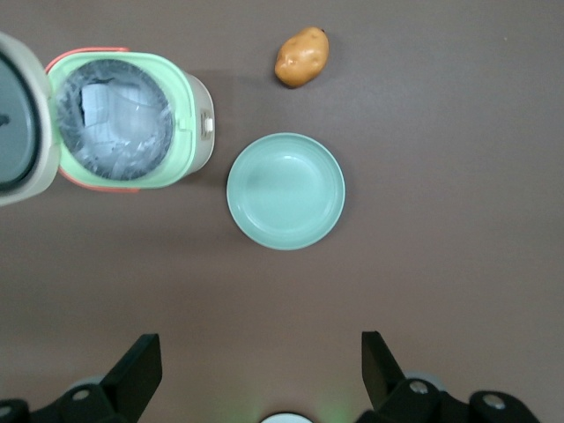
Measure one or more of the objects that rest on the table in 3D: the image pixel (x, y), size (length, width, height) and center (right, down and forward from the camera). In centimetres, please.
1. light green plate: [285, 191], [19.4, 19.3, 1.7], [0.5, -3.2, 58.5] cm

